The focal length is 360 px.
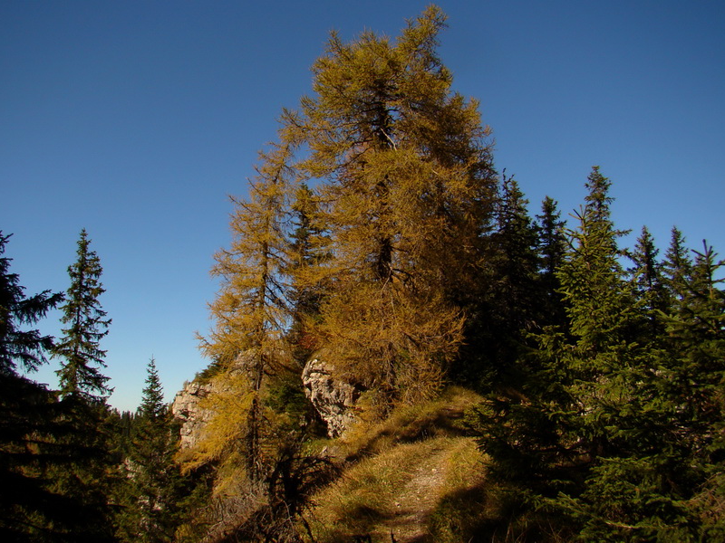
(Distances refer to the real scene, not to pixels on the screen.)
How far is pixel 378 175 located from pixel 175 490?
19.9 metres

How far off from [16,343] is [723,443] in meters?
11.4

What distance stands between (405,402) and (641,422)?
22.3 ft

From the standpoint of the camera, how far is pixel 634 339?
551 centimetres

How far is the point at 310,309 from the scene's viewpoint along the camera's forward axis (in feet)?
51.0

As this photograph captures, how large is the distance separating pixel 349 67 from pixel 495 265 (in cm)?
1251

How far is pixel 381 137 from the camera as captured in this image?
13.5m

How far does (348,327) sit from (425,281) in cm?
306

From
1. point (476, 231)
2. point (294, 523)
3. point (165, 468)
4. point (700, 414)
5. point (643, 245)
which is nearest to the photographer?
point (700, 414)

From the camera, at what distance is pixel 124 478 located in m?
19.0

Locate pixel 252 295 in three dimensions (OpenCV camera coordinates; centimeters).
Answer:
(-405, 88, 1307)

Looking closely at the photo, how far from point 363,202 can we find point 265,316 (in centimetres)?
536

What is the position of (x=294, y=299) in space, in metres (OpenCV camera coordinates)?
(-2.59, 1.05, 13.64)

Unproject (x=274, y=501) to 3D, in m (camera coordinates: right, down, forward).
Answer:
(-1.28, 3.32, 5.13)

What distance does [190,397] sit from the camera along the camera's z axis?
31419 millimetres

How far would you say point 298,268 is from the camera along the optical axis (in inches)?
525

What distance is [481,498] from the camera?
6.65 m

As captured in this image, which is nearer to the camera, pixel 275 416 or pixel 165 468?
pixel 275 416

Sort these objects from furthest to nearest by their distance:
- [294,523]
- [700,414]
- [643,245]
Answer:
[643,245] → [294,523] → [700,414]

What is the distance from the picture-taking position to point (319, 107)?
506 inches

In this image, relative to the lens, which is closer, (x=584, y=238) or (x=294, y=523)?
(x=294, y=523)

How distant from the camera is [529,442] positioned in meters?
5.53

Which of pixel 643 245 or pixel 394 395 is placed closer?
pixel 394 395
